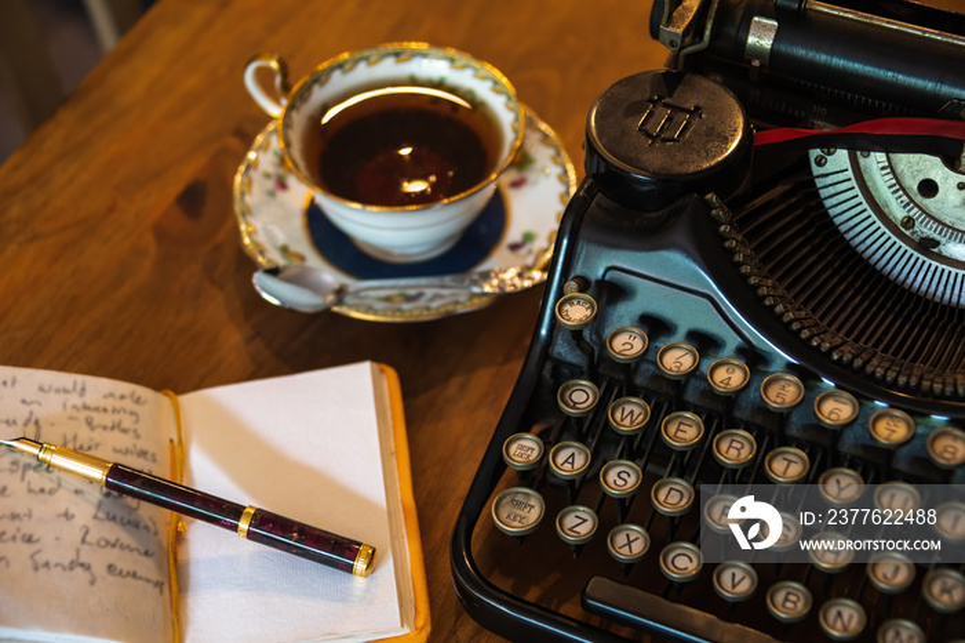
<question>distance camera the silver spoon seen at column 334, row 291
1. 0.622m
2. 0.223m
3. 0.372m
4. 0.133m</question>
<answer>1.</answer>
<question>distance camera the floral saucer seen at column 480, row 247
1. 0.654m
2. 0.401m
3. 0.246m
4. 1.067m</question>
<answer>1.</answer>
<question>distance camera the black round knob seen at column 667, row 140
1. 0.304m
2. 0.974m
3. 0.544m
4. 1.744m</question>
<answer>3.</answer>
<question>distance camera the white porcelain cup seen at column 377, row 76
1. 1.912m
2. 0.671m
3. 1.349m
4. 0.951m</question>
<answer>2.</answer>
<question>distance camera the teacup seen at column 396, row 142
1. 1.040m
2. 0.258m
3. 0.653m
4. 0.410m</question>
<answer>3.</answer>
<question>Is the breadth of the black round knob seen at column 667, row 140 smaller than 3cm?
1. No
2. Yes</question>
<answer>1.</answer>
